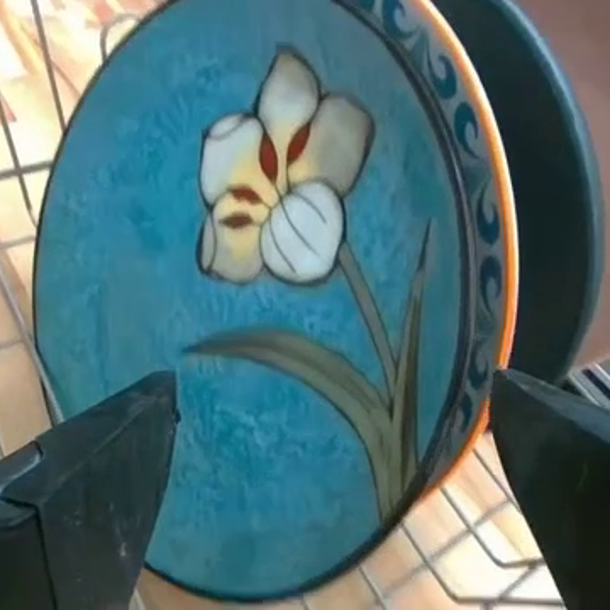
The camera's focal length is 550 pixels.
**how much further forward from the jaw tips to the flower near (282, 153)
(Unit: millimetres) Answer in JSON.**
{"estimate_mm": 96}

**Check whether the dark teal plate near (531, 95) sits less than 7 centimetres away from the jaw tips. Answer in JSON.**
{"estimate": false}

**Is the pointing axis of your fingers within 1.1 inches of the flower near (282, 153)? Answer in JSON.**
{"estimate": false}

